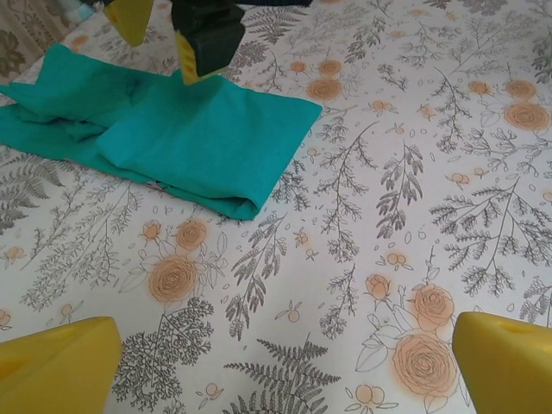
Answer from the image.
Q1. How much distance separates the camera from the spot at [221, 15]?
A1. 255 millimetres

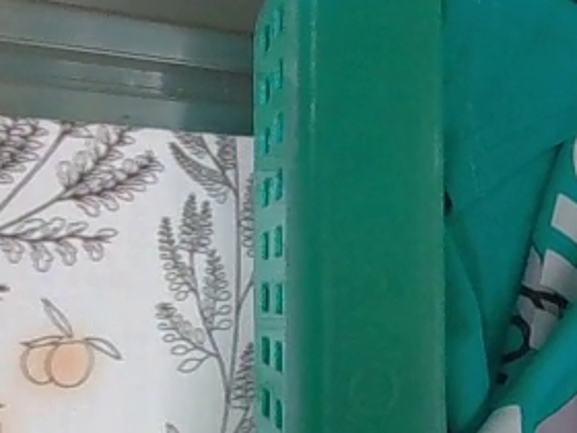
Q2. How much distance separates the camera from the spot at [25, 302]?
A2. 163 millimetres

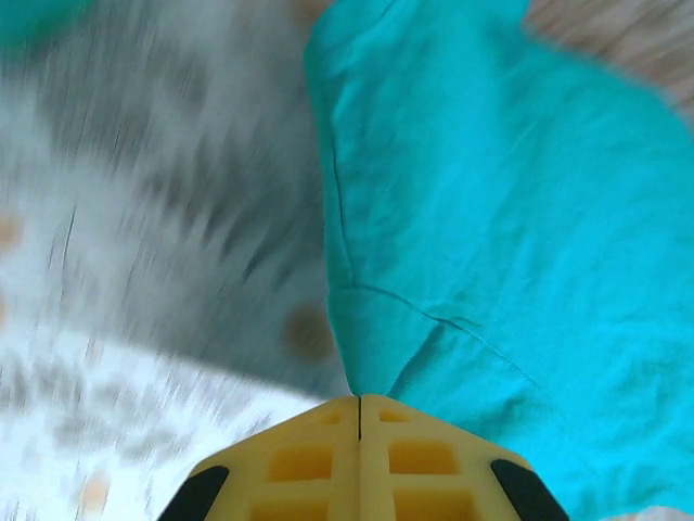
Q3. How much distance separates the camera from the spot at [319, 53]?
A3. 251 millimetres

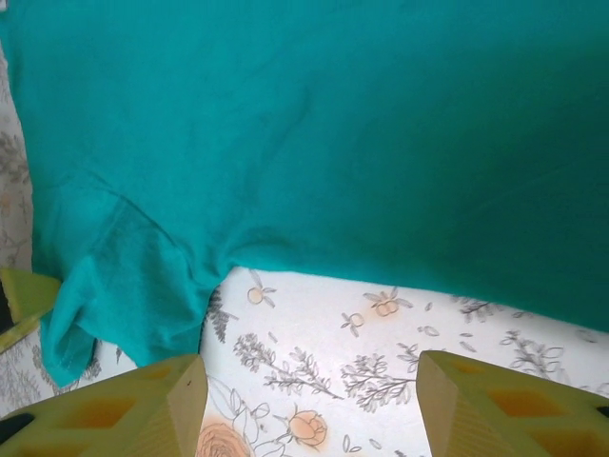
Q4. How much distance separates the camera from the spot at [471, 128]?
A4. 136 millimetres

